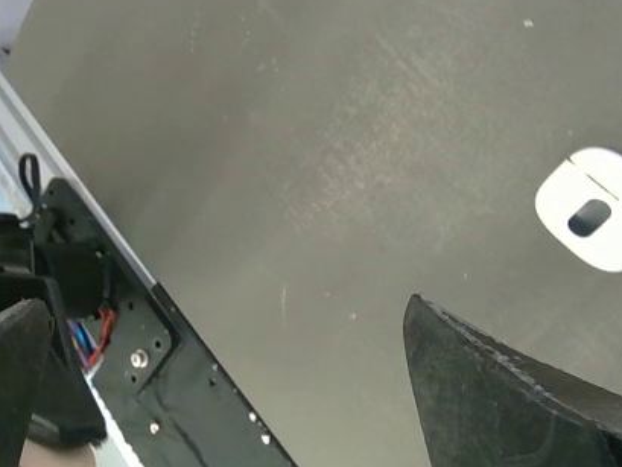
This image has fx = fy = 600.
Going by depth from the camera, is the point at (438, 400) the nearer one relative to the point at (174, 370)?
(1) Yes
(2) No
1
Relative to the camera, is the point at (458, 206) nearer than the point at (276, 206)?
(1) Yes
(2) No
1
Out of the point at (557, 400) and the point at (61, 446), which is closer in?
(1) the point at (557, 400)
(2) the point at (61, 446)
1
